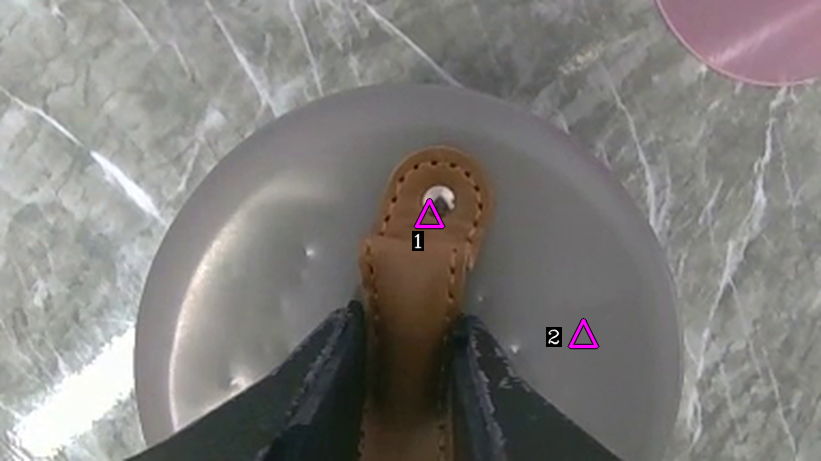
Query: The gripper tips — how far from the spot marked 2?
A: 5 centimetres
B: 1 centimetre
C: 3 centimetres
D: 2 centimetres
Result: C
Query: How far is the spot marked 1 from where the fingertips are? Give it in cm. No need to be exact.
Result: 2 centimetres
